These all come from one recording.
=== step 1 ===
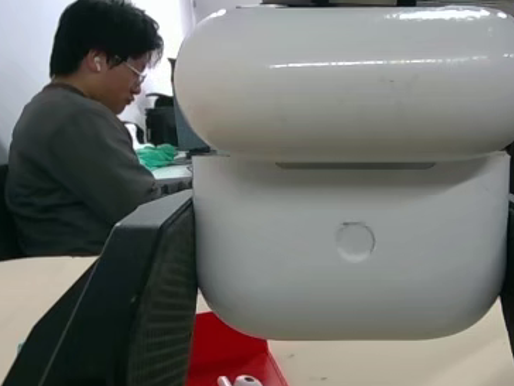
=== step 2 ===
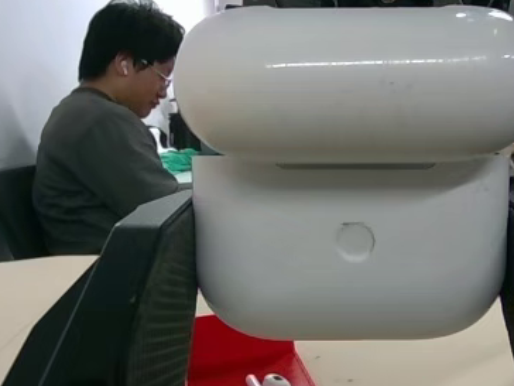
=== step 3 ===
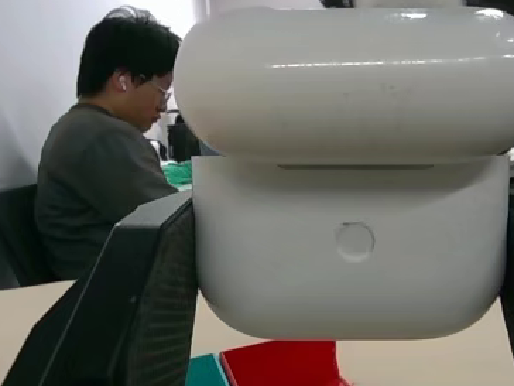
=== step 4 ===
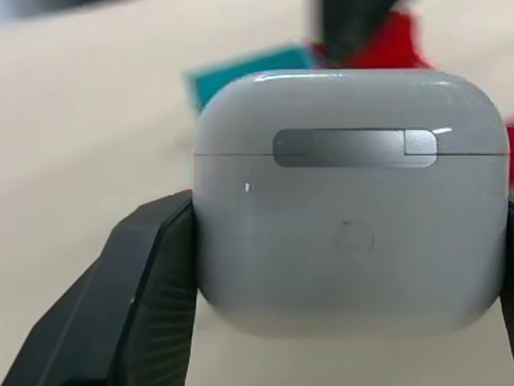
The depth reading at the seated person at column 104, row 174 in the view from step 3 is 96cm.
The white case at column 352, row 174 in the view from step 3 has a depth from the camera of 8cm.
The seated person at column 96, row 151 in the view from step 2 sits 98cm from the camera.
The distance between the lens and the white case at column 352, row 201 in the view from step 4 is 9cm.
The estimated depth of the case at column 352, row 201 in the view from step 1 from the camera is 9cm.
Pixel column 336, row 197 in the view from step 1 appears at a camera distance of 9cm.
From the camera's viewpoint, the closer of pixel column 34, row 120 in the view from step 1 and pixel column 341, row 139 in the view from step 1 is pixel column 341, row 139 in the view from step 1.
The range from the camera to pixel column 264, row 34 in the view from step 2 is 8cm.
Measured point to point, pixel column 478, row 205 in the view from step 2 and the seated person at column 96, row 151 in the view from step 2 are 95cm apart.
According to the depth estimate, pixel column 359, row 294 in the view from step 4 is 9cm from the camera.
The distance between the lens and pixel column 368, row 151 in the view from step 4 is 9cm.
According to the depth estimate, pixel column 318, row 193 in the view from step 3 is 9cm from the camera.
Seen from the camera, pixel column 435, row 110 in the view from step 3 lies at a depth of 7cm.
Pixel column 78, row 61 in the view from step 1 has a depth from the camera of 109cm.
